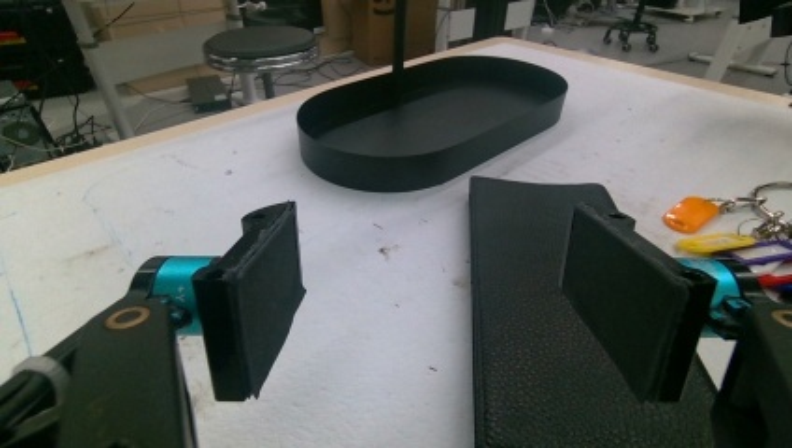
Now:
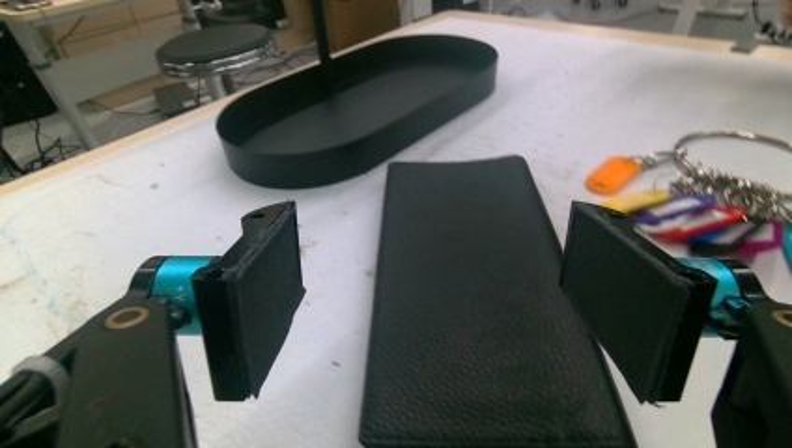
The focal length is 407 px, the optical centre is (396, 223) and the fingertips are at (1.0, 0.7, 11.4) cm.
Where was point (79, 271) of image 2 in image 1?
[162, 246]
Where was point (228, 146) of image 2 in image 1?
[306, 141]
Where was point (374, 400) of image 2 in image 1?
[489, 408]
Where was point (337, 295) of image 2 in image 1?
[425, 300]
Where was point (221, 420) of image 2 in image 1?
[320, 410]
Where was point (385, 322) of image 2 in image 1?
[488, 330]
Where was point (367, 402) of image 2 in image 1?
[480, 409]
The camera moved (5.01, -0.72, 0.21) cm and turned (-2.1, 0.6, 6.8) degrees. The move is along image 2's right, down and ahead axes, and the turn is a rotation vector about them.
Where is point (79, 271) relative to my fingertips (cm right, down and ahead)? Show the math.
In image 1: (162, 246)
Lens distortion: small
Corrected for the turn = (162, 246) rotated by (2.1, -0.6, -6.8) degrees = (160, 259)
Disparity in x = 160 - 79 = 81 px
Pixels from centre = 160 - 396 = -236 px
Depth = (focal length * move right - pixels from centre * move ahead) / disparity = (407 * 5.01 - (-236) * 0.21) / 81 = (2039.07 - (-49.56)) / 81 = 2088.63 / 81 = 25.8 cm
Right of the camera ~ -20.3 cm
Down from the camera ~ 3.1 cm
Offset = (right, down, depth) - fingertips = (-20.3, 3.1, 25.8) - (1.0, 0.7, 11.4) = (-21.3, 2.4, 14.4) cm
Is that point where the fingertips would close? no
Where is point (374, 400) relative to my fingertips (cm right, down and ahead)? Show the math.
In image 1: (489, 408)
Lens distortion: small
Corrected for the turn = (489, 408) rotated by (2.1, -0.6, -6.8) degrees = (503, 378)
Disparity in x = 503 - 374 = 129 px
Pixels from centre = 503 - 396 = 107 px
Depth = (focal length * move right - pixels from centre * move ahead) / disparity = (407 * 5.01 - 107 * 0.21) / 129 = (2039.07 - 22.47) / 129 = 2016.6 / 129 = 15.6 cm
Right of the camera = (x - centre x) * depth / focal length = (374 - 396) * 15.6 / 407 = -0.8 cm
Down from the camera = (y - centre y) * depth / focal length = (400 - 223) * 15.6 / 407 = 6.8 cm
Offset = (right, down, depth) - fingertips = (-0.8, 6.8, 15.6) - (1.0, 0.7, 11.4) = (-1.8, 6.1, 4.2) cm
Is that point where the fingertips would close? no
